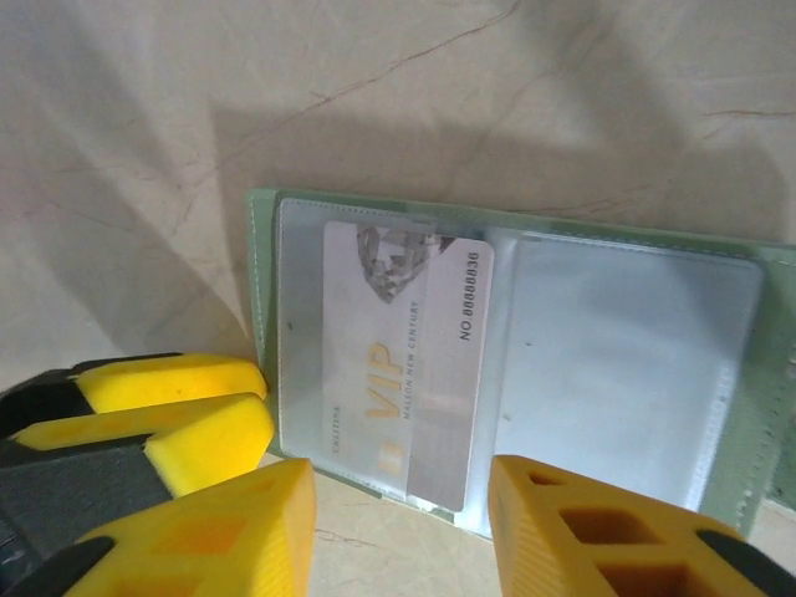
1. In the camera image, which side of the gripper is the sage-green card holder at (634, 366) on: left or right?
right
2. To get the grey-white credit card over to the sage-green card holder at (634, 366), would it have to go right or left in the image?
right
